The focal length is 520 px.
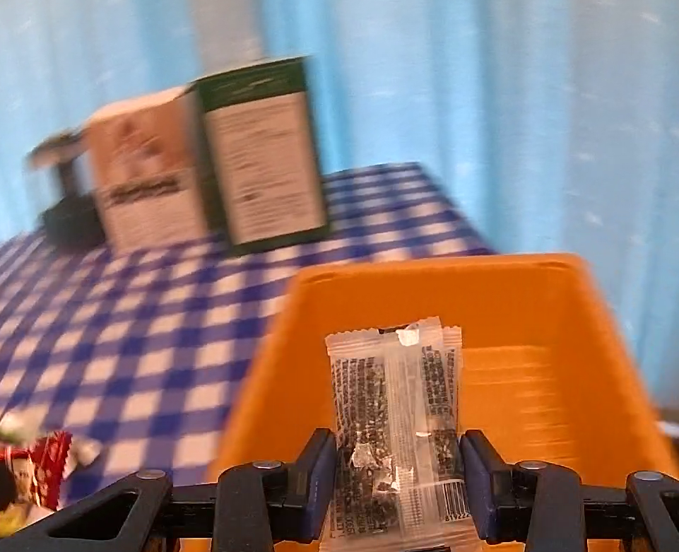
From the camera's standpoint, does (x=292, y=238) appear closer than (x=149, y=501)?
No

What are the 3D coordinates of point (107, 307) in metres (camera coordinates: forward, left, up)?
(0.530, 0.250, -0.029)

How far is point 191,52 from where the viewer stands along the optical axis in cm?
88.2

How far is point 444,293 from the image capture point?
0.373 meters

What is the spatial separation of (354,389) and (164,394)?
290 millimetres

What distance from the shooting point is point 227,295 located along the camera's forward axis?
0.509 m

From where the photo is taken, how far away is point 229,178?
1.785 ft

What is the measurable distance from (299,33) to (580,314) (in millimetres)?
697

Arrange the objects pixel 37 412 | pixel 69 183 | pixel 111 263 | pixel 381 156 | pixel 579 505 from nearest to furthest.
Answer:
pixel 579 505 → pixel 37 412 → pixel 111 263 → pixel 69 183 → pixel 381 156

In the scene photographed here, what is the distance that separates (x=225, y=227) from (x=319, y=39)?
1.375ft

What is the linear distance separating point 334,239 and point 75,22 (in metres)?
0.699

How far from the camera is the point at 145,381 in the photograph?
41.0 centimetres

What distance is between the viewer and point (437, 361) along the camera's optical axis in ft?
0.480

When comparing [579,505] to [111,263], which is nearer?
[579,505]

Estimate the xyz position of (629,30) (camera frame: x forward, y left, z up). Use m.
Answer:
(0.650, -0.423, 0.381)

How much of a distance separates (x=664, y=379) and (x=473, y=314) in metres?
0.907

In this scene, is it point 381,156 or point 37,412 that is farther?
point 381,156

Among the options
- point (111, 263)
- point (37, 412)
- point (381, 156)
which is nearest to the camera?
point (37, 412)

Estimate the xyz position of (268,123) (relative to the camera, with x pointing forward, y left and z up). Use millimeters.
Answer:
(522, 74, 155)

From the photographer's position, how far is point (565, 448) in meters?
0.283

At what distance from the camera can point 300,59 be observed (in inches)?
19.65

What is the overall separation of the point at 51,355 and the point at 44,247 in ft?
1.177

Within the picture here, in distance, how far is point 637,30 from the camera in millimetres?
646
